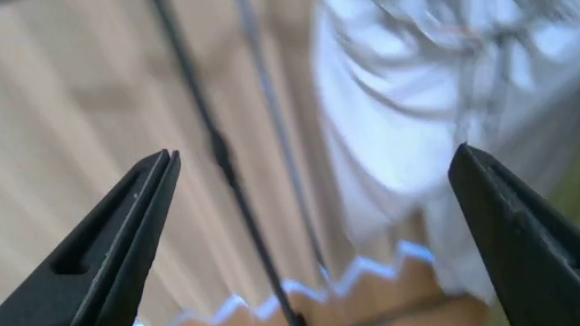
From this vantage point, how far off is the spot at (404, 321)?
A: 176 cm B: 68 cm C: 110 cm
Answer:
C: 110 cm
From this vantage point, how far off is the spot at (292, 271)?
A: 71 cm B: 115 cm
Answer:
B: 115 cm
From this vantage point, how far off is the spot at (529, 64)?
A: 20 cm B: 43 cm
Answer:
B: 43 cm
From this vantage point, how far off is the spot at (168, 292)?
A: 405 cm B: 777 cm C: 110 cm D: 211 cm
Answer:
C: 110 cm
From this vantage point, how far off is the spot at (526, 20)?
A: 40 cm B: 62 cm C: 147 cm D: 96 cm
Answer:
A: 40 cm
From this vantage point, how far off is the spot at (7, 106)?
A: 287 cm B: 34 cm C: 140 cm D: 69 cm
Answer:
D: 69 cm
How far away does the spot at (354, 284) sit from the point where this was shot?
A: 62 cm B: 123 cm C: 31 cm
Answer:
B: 123 cm
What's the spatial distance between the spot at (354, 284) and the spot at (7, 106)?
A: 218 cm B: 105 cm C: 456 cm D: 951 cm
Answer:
B: 105 cm
